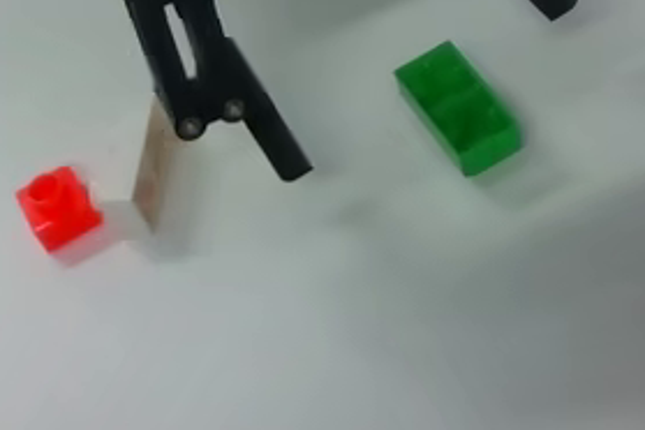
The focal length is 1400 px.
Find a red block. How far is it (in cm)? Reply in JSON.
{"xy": [61, 211], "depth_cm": 33.9}
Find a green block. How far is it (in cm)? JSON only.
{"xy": [472, 123], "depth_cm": 31.6}
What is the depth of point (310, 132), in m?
0.342
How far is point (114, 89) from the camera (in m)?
0.370
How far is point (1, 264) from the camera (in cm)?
34.6
